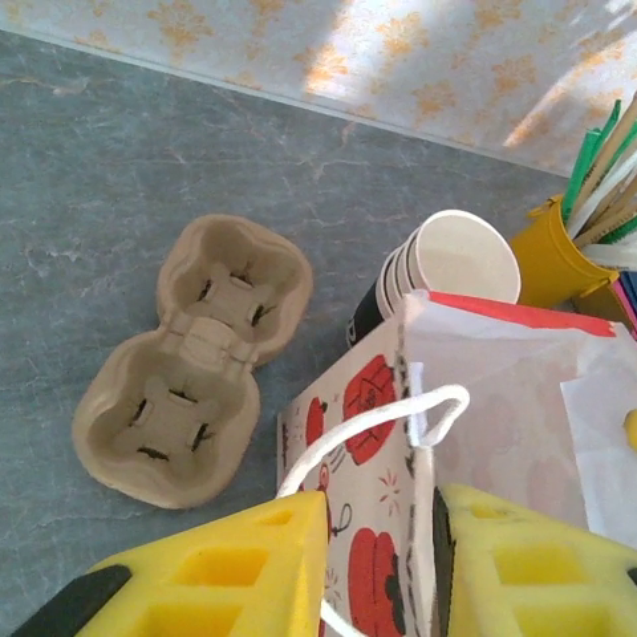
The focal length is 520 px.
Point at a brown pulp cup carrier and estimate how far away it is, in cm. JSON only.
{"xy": [194, 358], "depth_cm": 35.9}
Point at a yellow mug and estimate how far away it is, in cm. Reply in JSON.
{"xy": [554, 255], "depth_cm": 52.1}
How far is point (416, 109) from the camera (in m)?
0.634
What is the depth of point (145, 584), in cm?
6.1
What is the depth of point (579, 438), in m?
0.267
